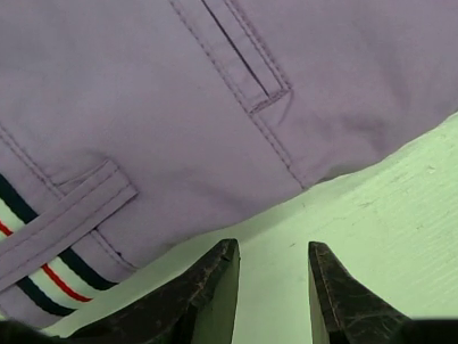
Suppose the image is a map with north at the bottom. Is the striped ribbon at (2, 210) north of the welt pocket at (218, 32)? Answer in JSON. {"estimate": "yes"}
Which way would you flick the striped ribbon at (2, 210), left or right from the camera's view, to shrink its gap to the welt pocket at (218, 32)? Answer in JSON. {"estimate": "right"}
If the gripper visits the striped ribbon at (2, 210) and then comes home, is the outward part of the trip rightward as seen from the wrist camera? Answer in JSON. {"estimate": "no"}
